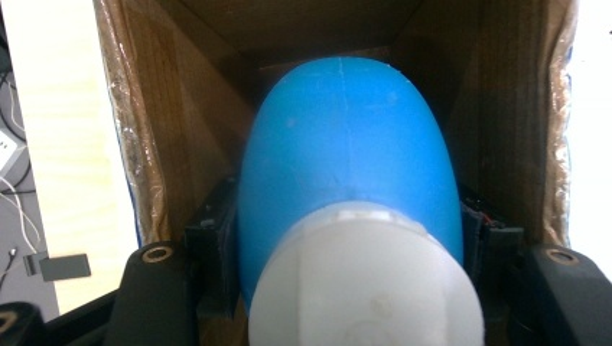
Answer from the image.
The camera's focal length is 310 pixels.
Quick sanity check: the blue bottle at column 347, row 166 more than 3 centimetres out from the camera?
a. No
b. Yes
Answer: b
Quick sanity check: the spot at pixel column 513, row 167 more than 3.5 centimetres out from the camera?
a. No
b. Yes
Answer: b
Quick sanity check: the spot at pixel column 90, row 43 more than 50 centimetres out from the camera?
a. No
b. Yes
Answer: a
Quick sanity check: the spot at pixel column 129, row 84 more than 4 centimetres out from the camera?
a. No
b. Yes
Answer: b
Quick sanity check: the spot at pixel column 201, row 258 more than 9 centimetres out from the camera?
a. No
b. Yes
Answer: a
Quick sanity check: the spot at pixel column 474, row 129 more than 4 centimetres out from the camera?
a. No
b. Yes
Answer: b
